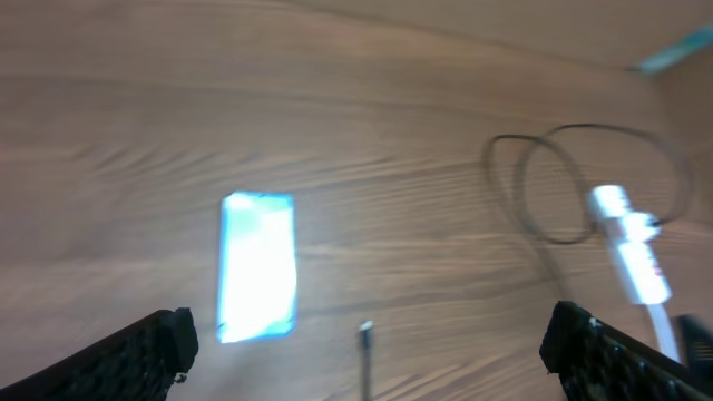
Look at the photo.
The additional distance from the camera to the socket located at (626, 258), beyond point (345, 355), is 207 millimeters.
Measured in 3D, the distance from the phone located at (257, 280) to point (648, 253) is 713 millimeters.
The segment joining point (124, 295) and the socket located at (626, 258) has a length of 742 millimeters.
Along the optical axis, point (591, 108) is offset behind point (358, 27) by 174 millimeters.
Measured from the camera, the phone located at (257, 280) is 399 millimeters away.
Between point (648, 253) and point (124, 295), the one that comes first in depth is point (124, 295).
